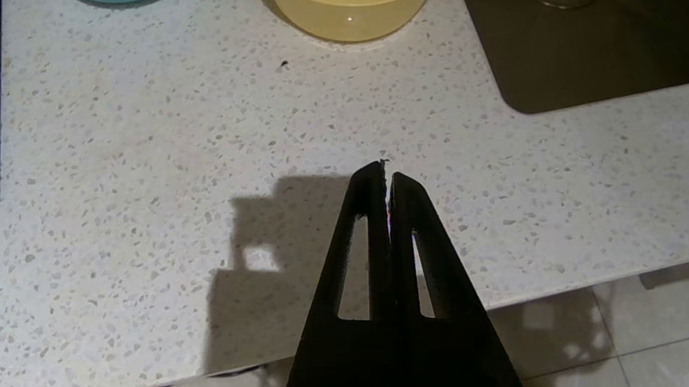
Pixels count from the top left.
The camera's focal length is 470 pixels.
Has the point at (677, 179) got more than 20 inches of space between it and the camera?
Nope.
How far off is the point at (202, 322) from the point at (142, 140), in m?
My estimate is 0.109 meters.
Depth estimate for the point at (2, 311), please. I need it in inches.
I'd estimate 8.9 inches.
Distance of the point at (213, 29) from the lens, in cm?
Close to 29.1 centimeters.
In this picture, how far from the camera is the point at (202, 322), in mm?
The camera is 230 millimeters from the point at (202, 322).
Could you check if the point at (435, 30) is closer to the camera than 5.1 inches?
Nope.
